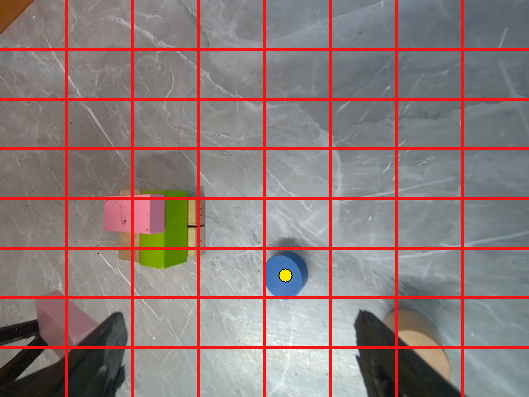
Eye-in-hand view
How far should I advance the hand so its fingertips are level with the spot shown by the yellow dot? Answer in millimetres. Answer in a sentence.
It's 69 mm.
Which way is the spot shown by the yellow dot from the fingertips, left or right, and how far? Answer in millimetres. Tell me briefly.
Roughly 33 mm right.
